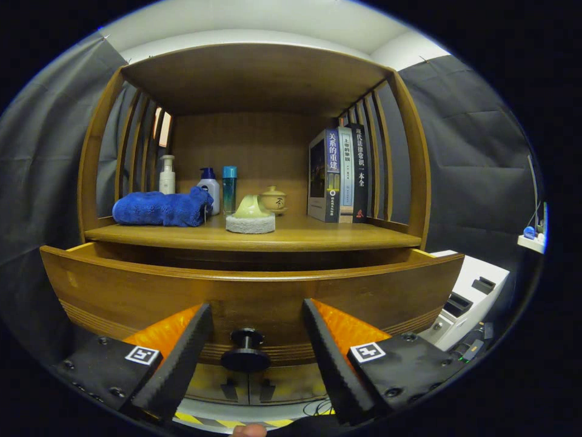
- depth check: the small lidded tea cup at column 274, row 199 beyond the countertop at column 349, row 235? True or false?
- True
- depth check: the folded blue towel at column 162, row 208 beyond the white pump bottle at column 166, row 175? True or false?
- False
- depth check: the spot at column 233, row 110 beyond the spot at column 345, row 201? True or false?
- True
